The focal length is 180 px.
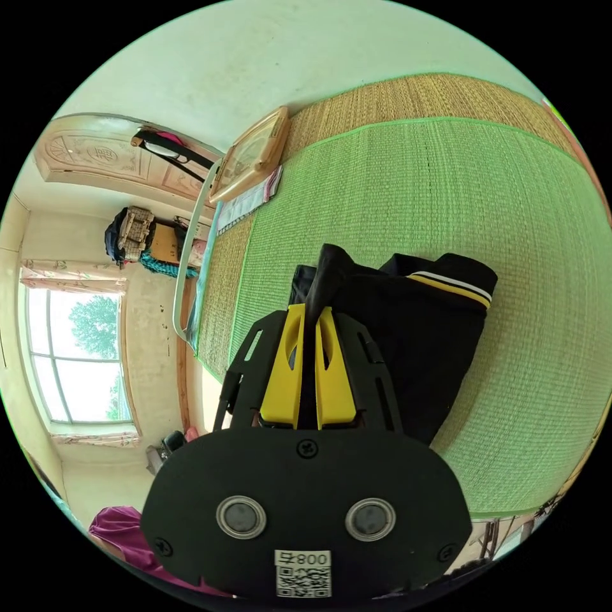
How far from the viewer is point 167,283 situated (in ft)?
6.439

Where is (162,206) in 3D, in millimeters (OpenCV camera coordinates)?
(-1271, -938, 1119)

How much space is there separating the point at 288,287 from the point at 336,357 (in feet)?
0.899

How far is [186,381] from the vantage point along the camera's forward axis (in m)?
2.274

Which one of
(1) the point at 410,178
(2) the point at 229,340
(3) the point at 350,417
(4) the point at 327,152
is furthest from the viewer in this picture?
(2) the point at 229,340

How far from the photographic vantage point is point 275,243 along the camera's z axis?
37.7 cm

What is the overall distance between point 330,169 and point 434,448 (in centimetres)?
50.0

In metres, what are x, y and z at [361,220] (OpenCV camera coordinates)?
(0.091, -0.143, 0.254)

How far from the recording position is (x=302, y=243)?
1.078 ft

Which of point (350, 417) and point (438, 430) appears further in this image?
point (438, 430)

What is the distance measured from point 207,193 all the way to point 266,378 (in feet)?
2.726

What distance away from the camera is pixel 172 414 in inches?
85.61

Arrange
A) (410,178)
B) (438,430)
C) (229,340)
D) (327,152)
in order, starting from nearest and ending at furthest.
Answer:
(438,430) < (410,178) < (327,152) < (229,340)

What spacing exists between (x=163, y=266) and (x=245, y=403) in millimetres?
2176

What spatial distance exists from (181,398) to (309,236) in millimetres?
3195

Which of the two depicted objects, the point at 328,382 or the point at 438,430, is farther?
the point at 438,430

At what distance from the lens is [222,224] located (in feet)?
1.768

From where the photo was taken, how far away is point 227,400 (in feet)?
0.210

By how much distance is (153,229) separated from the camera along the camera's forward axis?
4.160 ft

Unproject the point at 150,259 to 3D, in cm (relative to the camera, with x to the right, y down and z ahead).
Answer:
(-157.6, -52.8, 135.7)

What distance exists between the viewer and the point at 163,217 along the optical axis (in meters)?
1.332

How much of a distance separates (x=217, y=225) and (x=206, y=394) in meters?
1.970

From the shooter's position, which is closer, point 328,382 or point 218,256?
point 328,382
